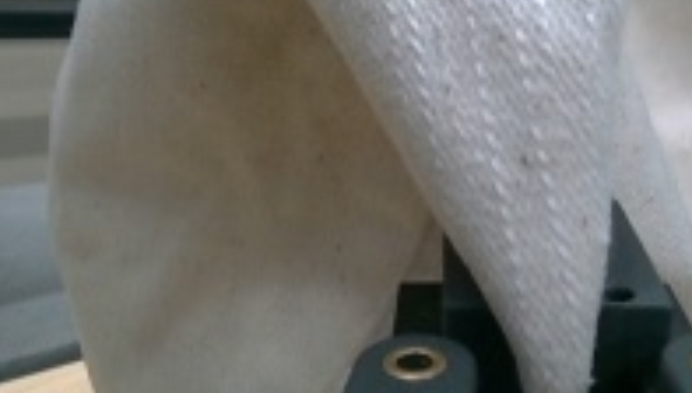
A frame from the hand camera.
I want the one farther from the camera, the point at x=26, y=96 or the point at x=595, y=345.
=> The point at x=26, y=96
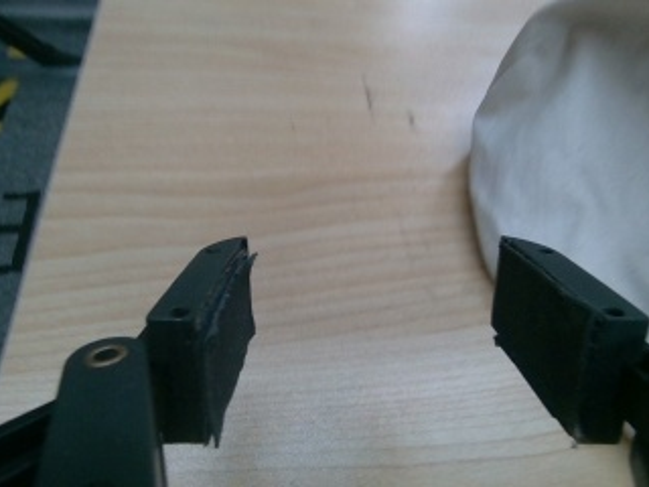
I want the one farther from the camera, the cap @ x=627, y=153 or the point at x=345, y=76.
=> The point at x=345, y=76
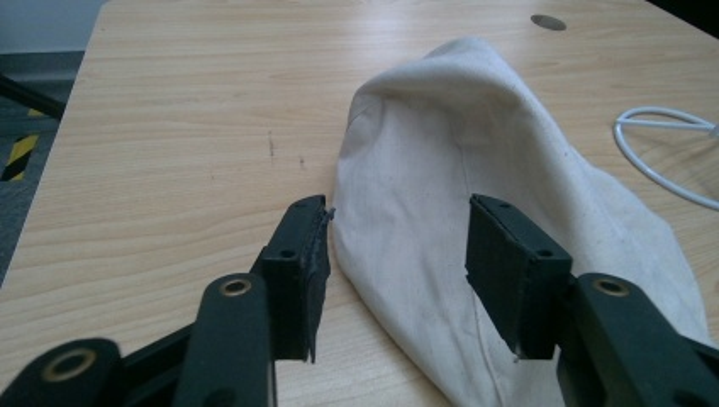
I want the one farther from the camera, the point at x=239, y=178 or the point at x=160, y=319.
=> The point at x=239, y=178
